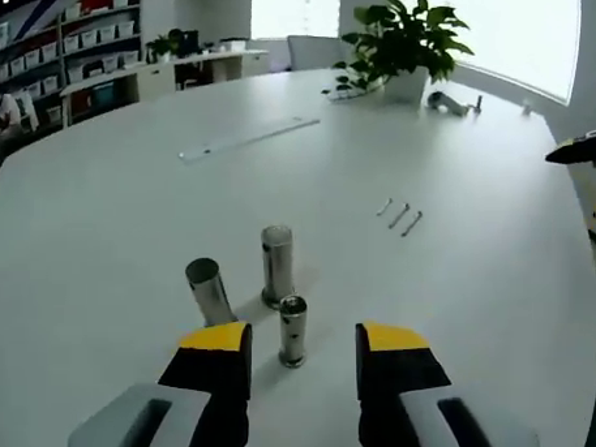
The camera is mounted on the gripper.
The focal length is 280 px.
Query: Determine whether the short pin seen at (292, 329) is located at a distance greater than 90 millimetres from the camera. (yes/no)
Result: yes
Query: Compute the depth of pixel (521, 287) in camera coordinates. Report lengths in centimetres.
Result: 20.7 centimetres
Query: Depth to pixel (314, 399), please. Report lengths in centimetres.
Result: 14.7 centimetres
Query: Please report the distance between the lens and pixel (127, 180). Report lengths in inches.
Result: 13.6 inches
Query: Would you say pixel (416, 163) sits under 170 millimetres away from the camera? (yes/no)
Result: no
